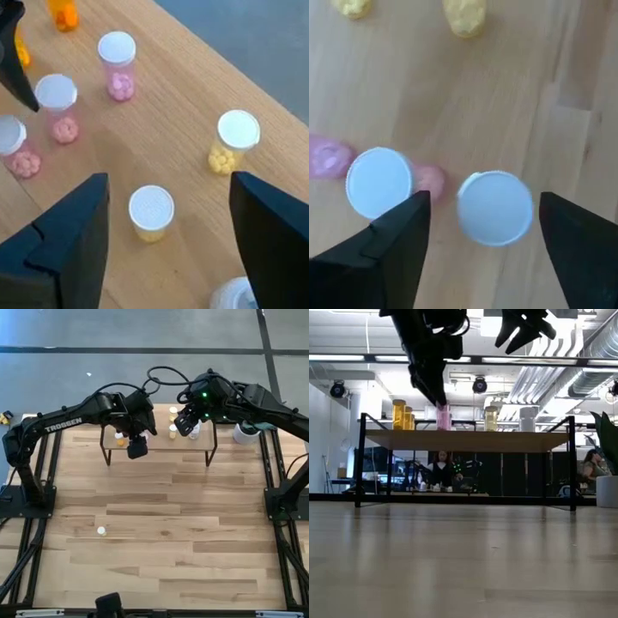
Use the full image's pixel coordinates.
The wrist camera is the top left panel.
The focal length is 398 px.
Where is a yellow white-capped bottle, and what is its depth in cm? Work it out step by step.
Pixel: (150, 210)
Edges: (128, 213), (173, 213)
Size in the image = 173 - 128 = 45 px
Actual size ~ 2.6 cm
Distance = focal length * actual size / size in the image = 398 * 2.6 / 45 = 23.0 cm
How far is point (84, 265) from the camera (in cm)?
7.5
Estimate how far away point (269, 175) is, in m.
0.299
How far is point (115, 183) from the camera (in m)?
0.299
